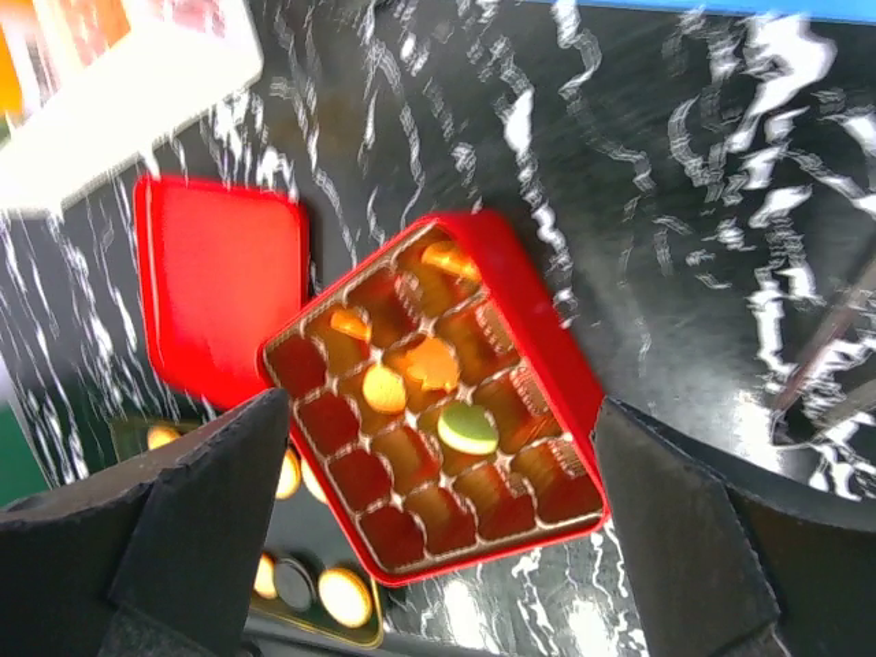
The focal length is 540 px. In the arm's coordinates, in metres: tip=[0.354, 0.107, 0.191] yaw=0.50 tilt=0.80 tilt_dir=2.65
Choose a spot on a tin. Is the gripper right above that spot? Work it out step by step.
Tin: at (541, 320)
Going straight down, the gripper lands at: (594, 306)
Offset right in the image ≈ -0.023 m
Offset up in the image ≈ -0.006 m
Image right, in the arm's axes = (cos(yaw), sin(yaw)) = (cos(0.50), sin(0.50)) = (0.878, 0.479)
Image up, in the arm's axes = (-sin(yaw), cos(yaw)) = (-0.479, 0.878)
Move = offset right × image right + offset up × image up = -0.023 × (0.878, 0.479) + (-0.006) × (-0.479, 0.878) = (-0.017, -0.016) m
New position = tip + move = (0.354, 0.107) + (-0.017, -0.016) = (0.337, 0.091) m
Distance to move = √((-0.017)² + (-0.016)²) = 0.023 m
Lined up (within 0.02 m)? 0.023 ≥ 0.02, so no
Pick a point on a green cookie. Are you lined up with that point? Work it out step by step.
Green cookie: at (468, 427)
Going straight down, the gripper lands at: (594, 306)
Offset right in the image ≈ -0.060 m
Offset up in the image ≈ -0.070 m
Image right, in the arm's axes = (cos(yaw), sin(yaw)) = (cos(0.50), sin(0.50)) = (0.878, 0.479)
Image up, in the arm's axes = (-sin(yaw), cos(yaw)) = (-0.479, 0.878)
Move = offset right × image right + offset up × image up = -0.060 × (0.878, 0.479) + (-0.070) × (-0.479, 0.878) = (-0.019, -0.090) m
New position = tip + move = (0.354, 0.107) + (-0.019, -0.090) = (0.335, 0.017) m
Distance to move = √((-0.019)² + (-0.090)²) = 0.092 m
Lined up (within 0.02 m)? 0.092 ≥ 0.02, so no
